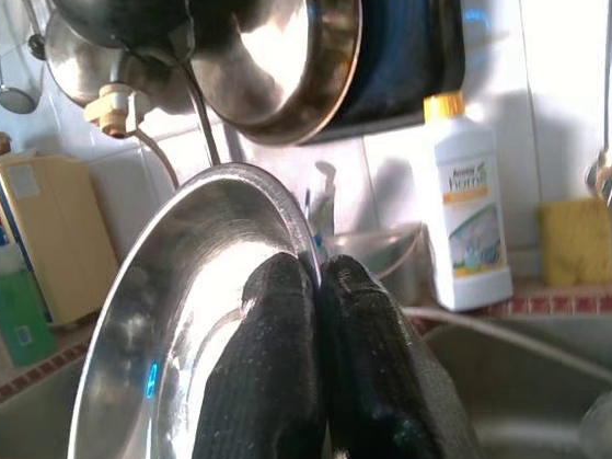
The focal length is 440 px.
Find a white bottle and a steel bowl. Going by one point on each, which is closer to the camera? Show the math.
White bottle: at (454, 171), depth ~ 43.4 cm
Steel bowl: at (168, 322), depth ~ 20.5 cm
Depths: 20.5 < 43.4
Closer to the camera: steel bowl
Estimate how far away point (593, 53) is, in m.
0.433
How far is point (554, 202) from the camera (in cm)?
48.3
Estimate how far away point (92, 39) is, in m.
0.511
